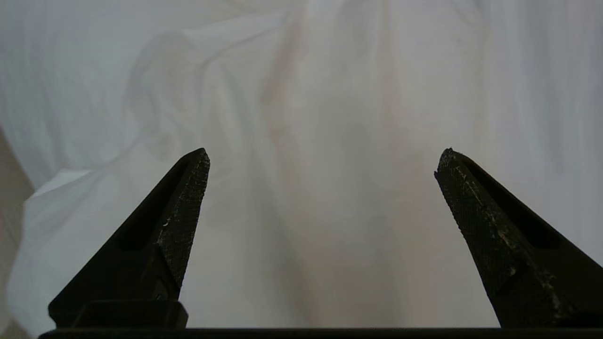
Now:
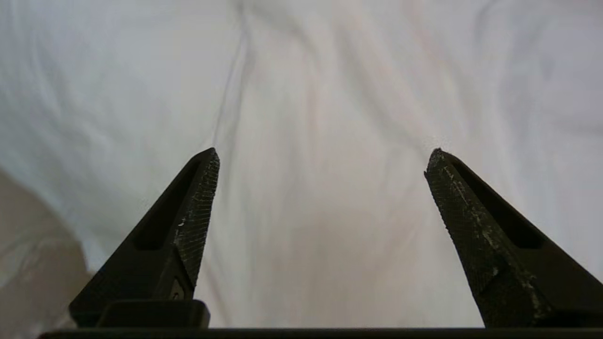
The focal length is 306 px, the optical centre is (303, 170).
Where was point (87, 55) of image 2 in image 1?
[65, 124]
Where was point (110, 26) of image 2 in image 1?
[95, 88]
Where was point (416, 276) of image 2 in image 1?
out of view
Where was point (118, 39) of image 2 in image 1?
[100, 107]
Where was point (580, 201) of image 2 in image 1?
out of view
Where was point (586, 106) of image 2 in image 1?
out of view
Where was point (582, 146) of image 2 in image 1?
out of view
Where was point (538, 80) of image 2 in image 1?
out of view
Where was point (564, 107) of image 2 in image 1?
out of view
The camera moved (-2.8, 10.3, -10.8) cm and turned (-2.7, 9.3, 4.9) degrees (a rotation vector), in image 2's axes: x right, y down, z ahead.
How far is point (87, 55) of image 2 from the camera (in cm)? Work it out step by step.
Match in image 1: (65, 124)
Lens distortion: small
With the camera's turn undone = (65, 124) rotated by (2.7, -9.3, -4.9) degrees = (-34, 127)
Disparity in x = -34 - 87 = -121 px
Pixels from centre = -34 - 303 = -337 px
Depth = (focal length * move right - pixels from centre * move ahead) / disparity = (306 * (-2.8) - (-337) * (-10.8)) / (-121) = (-856.8 - 3639.6) / (-121) = -4496.4 / (-121) = 37.2 cm
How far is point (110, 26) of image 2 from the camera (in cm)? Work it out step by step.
Match in image 1: (95, 88)
Lens distortion: small
With the camera's turn undone = (95, 88) rotated by (2.7, -9.3, -4.9) degrees = (0, 83)
Disparity in x = 0 - 110 = -110 px
Pixels from centre = 0 - 303 = -303 px
Depth = (focal length * move right - pixels from centre * move ahead) / disparity = (306 * (-2.8) - (-303) * (-10.8)) / (-110) = (-856.8 - 3272.4) / (-110) = -4129.2 / (-110) = 37.5 cm
